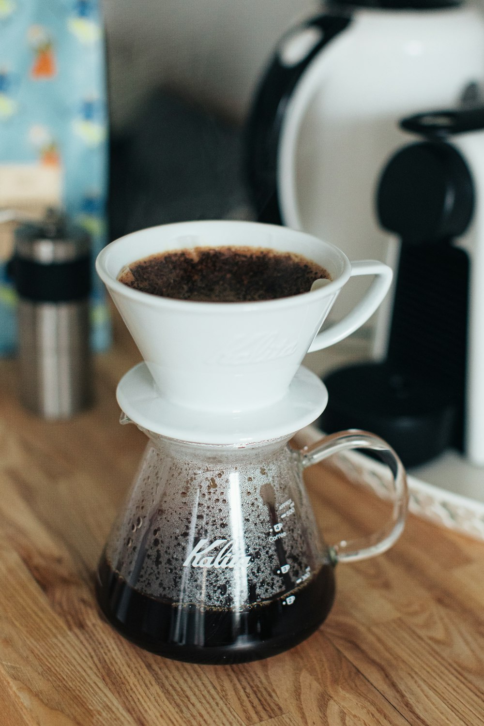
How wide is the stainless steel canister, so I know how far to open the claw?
It's about 4.7 cm across.
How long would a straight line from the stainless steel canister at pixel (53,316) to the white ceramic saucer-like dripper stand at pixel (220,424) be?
Estimated: 27.5 cm.
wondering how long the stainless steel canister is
It's about 14.0 cm long.
